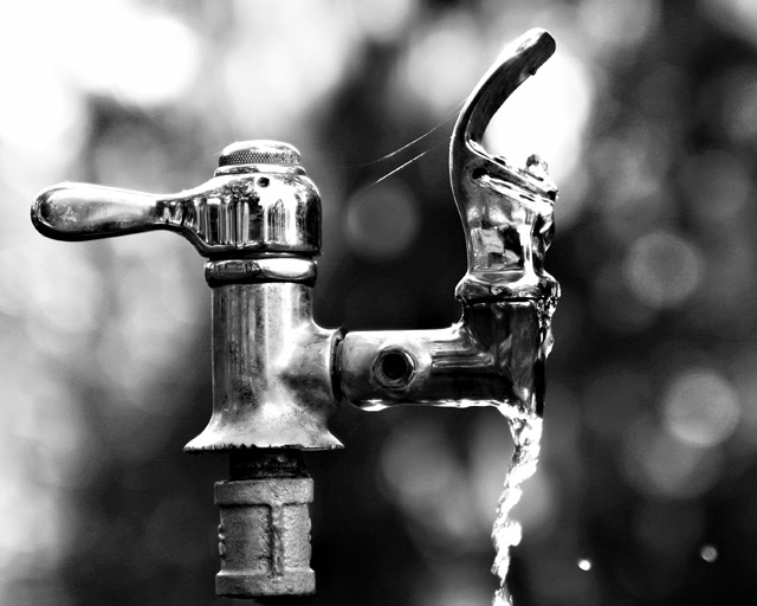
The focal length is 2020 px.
Seen from the camera, the faucet lever handle @ 202,212 lies at a depth of 57.9 centimeters.
The distance between the lens and the ribbed metal grip is 58.3 centimeters.
Measured from the camera, point 516,207 is 56.6 centimeters away.
